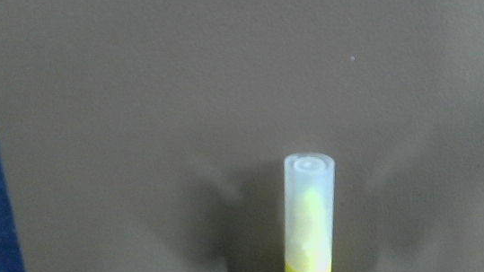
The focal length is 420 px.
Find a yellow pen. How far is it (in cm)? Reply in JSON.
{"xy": [308, 171], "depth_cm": 12.7}
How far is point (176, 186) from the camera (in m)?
0.140
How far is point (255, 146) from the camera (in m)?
0.138
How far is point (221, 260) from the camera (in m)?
0.148
